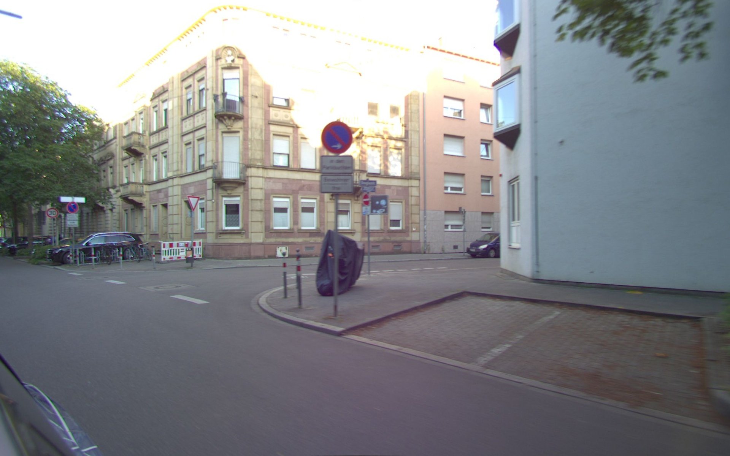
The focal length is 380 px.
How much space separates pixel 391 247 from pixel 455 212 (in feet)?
20.0

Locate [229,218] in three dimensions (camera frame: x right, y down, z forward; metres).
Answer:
(-8.57, -0.51, 25.09)

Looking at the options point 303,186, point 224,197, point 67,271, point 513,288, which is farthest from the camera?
point 303,186

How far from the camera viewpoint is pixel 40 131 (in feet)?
94.3

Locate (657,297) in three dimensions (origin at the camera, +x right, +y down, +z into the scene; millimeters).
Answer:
(6145, 1421, 7813)

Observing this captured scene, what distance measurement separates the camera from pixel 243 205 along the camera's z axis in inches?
833

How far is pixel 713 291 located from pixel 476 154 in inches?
866

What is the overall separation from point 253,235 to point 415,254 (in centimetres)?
1087

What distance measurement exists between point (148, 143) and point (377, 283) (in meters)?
24.7

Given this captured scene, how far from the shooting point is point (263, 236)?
21511 mm

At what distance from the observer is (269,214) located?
21.8 m

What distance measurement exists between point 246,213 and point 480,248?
14.5m

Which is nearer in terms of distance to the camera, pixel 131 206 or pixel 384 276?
pixel 384 276

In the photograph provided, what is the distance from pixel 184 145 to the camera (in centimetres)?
2418

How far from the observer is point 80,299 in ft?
28.5

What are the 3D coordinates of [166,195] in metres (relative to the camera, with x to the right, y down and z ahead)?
(-13.16, -2.09, 25.88)

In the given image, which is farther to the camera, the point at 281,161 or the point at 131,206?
the point at 131,206

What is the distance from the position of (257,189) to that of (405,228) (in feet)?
33.4

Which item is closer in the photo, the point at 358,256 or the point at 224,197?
the point at 358,256

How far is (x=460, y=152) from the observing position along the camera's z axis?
93.0ft

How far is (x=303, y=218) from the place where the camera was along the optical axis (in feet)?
75.3

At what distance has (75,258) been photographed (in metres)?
20.6

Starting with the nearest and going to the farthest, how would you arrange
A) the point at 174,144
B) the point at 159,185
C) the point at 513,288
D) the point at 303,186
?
the point at 513,288, the point at 303,186, the point at 174,144, the point at 159,185
